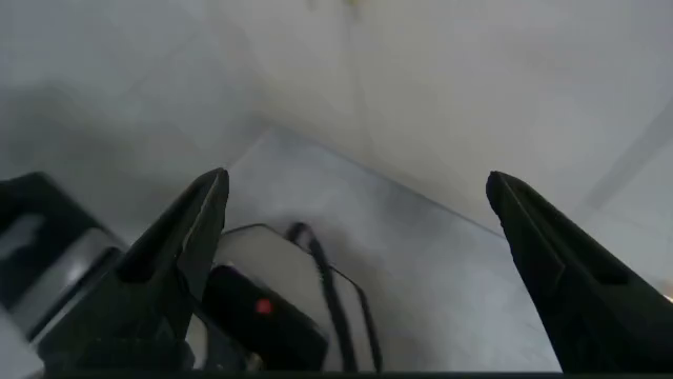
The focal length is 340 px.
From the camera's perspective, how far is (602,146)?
45.1 centimetres

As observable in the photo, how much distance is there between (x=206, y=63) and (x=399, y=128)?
1.703 feet

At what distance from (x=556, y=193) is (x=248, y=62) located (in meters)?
0.702

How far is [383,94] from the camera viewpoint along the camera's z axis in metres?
0.631

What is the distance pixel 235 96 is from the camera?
0.983 meters

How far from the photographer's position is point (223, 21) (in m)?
0.737

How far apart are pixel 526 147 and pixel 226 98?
759 mm

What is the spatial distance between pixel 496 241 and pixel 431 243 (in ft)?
0.452

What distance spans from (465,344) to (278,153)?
663 mm

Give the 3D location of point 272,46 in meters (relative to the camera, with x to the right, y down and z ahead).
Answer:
(-0.126, -0.287, 0.703)

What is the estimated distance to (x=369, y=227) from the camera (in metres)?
0.835

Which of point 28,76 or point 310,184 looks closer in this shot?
point 28,76

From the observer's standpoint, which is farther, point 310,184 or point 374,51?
point 310,184

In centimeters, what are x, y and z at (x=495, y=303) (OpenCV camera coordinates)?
(32.5, 23.3, 69.8)

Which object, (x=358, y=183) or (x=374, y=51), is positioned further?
(x=358, y=183)

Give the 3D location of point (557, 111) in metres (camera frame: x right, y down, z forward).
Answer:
(0.287, -0.100, 0.445)

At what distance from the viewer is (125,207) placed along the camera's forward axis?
87.9cm

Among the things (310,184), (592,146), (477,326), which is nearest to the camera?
(592,146)

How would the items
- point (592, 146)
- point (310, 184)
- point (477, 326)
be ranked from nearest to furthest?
1. point (592, 146)
2. point (477, 326)
3. point (310, 184)

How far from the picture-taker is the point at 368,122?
2.415 feet

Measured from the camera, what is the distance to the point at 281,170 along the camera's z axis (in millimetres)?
967

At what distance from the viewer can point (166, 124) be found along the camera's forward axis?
2.817 ft

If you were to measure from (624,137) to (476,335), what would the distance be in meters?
0.442
